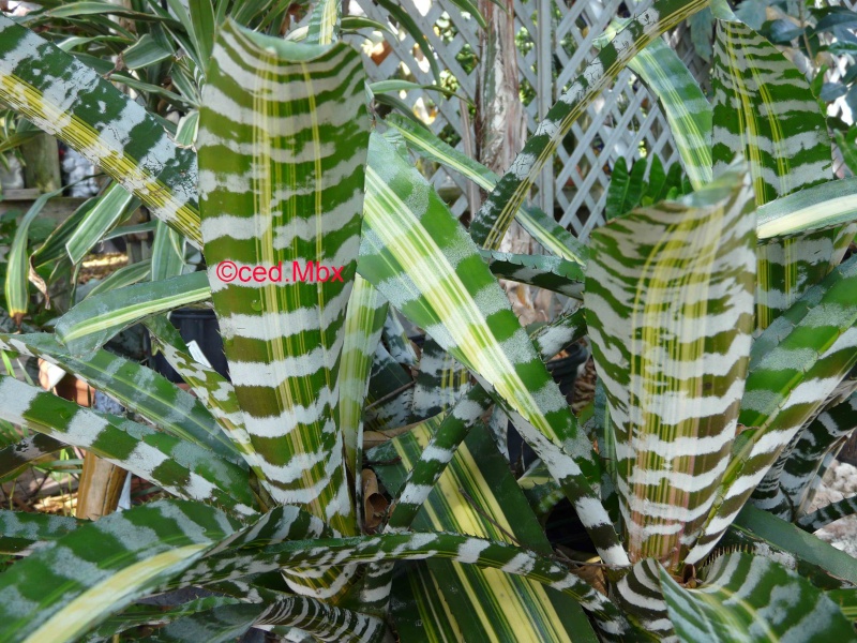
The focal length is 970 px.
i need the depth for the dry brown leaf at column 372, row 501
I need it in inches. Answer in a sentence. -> The range from the camera to the dry brown leaf at column 372, row 501 is 30.9in.
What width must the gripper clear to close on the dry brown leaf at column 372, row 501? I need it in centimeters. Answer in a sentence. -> The real-world width of the dry brown leaf at column 372, row 501 is close to 1.8cm.
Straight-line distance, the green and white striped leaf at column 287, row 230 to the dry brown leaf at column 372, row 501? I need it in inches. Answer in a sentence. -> distance from the green and white striped leaf at column 287, row 230 to the dry brown leaf at column 372, row 501 is roughly 11.8in
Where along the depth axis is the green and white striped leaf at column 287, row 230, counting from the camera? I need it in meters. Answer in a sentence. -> The camera sees the green and white striped leaf at column 287, row 230 at a depth of 0.564m.
